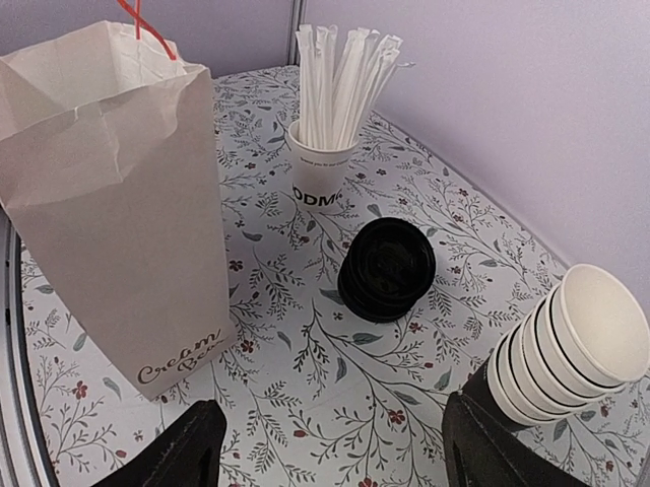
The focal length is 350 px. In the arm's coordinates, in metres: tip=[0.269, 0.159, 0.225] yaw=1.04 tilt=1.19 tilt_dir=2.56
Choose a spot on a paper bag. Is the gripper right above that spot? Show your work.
Paper bag: at (109, 180)
Where the gripper would land: (297, 473)
Error right in the image ≈ -0.101 m
Error up in the image ≈ 0.088 m
Image right, in the arm's axes = (cos(yaw), sin(yaw)) = (cos(1.04), sin(1.04)) = (0.506, 0.862)
Image up, in the arm's axes = (-sin(yaw), cos(yaw)) = (-0.862, 0.506)
Move = error right × image right + error up × image up = -0.101 × (0.506, 0.862) + 0.088 × (-0.862, 0.506) = (-0.127, -0.043) m
Goal = tip + move = (0.269, 0.159) + (-0.127, -0.043) = (0.142, 0.116) m
Distance to move = √((-0.127)² + (-0.043)²) = 0.134 m
Lined up (within 0.02 m)? 0.134 ≥ 0.02, so no
